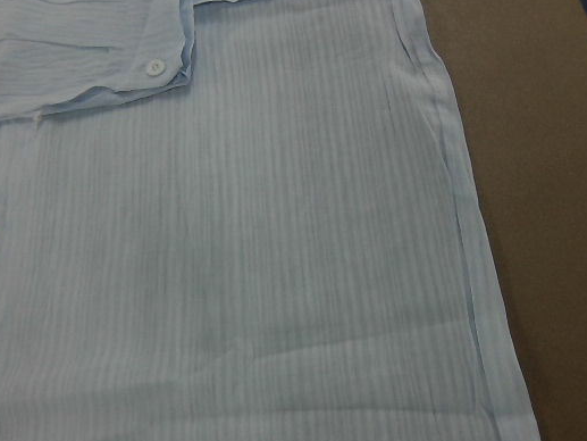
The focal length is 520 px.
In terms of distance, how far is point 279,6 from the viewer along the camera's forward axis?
0.349 meters

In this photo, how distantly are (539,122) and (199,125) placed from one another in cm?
19.9

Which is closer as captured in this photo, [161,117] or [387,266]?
[387,266]

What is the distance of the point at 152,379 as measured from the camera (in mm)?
276

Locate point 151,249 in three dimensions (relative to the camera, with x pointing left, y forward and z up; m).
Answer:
(0.081, 0.303, -0.016)

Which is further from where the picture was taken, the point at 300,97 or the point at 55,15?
the point at 55,15

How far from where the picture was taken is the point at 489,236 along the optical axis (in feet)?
0.885

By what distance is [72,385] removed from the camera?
11.11 inches

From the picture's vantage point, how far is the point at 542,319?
0.824 feet

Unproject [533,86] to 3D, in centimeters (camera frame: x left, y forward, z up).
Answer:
(-13.8, 29.5, 7.7)

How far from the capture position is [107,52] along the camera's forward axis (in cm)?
35.8

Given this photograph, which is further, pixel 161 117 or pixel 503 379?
pixel 161 117

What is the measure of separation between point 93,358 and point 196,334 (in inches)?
2.26

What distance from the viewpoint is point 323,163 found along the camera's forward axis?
0.302 meters

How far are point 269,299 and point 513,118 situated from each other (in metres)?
0.169

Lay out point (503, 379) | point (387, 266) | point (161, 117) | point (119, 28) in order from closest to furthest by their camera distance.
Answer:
point (503, 379), point (387, 266), point (161, 117), point (119, 28)

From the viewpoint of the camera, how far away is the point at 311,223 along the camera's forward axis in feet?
0.953

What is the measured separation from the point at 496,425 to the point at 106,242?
9.00 inches

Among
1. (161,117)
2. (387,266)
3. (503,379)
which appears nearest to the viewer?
(503,379)

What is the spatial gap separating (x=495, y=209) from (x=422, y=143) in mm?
54

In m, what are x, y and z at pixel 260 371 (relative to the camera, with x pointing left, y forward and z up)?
(0.017, 0.267, -0.076)

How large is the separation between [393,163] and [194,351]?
5.84 inches

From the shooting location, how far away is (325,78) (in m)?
0.323
